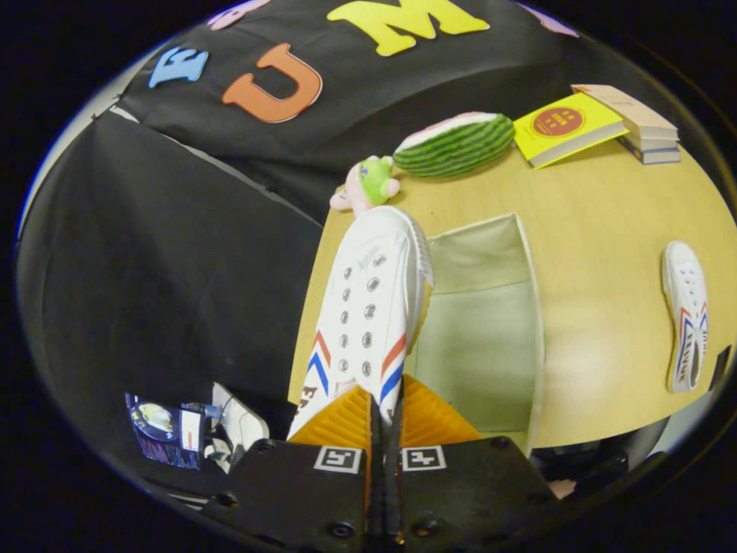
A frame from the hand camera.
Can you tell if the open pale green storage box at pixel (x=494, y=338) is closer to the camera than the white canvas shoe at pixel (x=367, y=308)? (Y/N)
N

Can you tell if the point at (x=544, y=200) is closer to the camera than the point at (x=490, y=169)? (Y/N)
Y

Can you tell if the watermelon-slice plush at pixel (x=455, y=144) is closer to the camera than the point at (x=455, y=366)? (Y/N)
N

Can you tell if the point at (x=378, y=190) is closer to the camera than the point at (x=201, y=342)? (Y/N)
Y

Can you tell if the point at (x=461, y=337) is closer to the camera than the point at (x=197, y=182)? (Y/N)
Y

